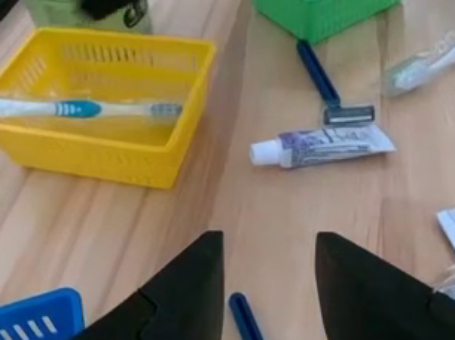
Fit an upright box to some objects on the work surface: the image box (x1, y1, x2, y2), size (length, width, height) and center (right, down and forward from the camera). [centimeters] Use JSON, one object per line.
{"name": "toothpaste tube", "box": [250, 123, 396, 169], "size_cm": [9.9, 2.2, 2.3], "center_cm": [6.7, -1.3, 33.9]}

